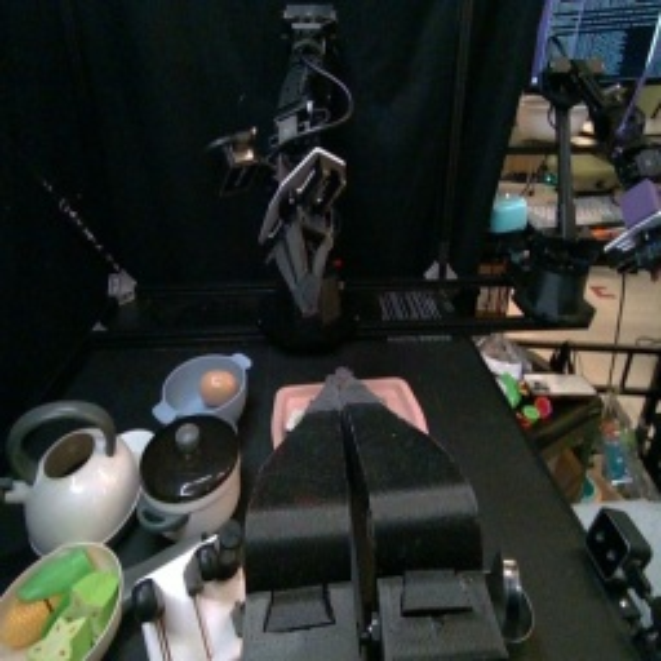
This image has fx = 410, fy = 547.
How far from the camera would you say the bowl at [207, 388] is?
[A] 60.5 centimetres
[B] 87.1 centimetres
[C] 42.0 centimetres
[A] 60.5 centimetres
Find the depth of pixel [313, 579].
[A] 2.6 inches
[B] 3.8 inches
[A] 2.6 inches
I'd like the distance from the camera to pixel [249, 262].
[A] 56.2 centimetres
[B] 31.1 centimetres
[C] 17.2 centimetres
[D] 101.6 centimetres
[D] 101.6 centimetres
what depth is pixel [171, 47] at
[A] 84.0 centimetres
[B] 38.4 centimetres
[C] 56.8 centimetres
[A] 84.0 centimetres
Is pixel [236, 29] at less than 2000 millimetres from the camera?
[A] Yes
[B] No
[A] Yes
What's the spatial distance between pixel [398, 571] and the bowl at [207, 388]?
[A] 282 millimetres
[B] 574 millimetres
[B] 574 millimetres
